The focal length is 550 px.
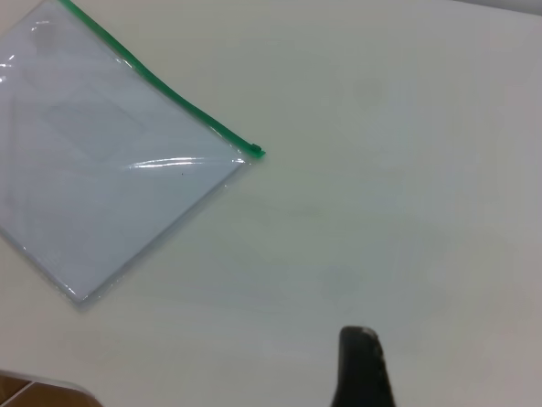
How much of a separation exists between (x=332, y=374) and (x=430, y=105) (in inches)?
13.18

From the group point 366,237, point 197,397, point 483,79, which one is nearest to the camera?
point 197,397

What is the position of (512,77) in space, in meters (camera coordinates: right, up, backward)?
(0.288, 0.151, -0.675)

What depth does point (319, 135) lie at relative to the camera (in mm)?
607

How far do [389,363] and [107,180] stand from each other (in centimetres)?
31.9

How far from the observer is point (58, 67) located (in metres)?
0.633

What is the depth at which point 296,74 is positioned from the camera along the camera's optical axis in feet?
2.145

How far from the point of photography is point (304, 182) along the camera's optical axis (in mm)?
572

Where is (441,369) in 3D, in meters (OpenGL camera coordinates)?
(0.145, -0.142, -0.476)

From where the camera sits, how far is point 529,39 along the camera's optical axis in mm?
714

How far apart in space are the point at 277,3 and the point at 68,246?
1.344ft

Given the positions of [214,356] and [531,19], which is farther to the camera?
[531,19]

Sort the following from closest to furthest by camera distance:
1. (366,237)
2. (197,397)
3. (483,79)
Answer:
(197,397) → (366,237) → (483,79)

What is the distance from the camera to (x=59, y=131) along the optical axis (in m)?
0.585

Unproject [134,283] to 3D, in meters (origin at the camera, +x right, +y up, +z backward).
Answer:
(-0.123, -0.072, -0.500)

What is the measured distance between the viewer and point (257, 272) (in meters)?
0.513

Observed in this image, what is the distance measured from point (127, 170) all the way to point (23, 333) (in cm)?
18.3

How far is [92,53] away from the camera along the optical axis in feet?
2.129

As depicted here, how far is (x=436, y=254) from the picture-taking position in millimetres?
537

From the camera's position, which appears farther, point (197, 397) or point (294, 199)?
point (294, 199)

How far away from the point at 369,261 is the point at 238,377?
165 mm

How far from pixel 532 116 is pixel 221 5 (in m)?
0.395
